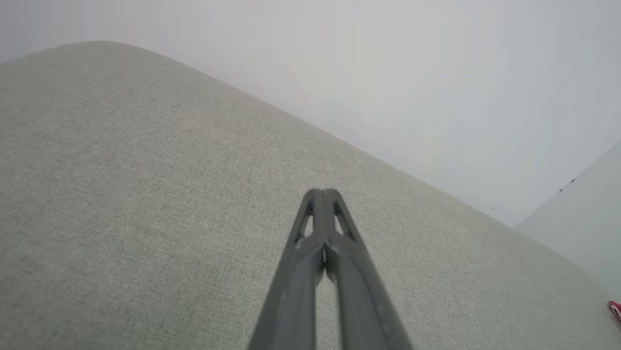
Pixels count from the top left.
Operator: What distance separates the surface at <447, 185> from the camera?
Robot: 0.713 meters.
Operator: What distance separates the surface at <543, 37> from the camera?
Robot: 0.484 meters.
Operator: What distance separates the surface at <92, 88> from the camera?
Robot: 0.304 meters.
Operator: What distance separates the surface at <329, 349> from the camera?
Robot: 0.199 meters.
